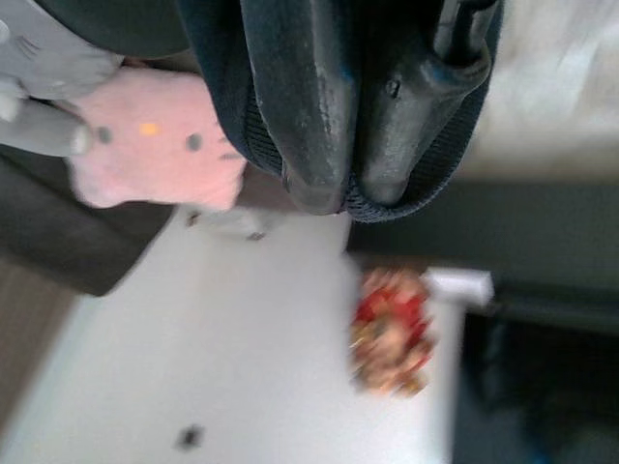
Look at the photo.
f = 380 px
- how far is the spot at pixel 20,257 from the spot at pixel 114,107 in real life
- 49.0 centimeters
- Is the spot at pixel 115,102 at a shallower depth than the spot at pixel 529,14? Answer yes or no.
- yes
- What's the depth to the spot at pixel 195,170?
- 89.7 centimeters
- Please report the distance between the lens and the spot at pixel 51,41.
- 63.3 centimeters
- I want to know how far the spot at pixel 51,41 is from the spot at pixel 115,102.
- 14.7 centimeters
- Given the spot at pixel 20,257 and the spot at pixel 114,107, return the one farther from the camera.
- the spot at pixel 20,257
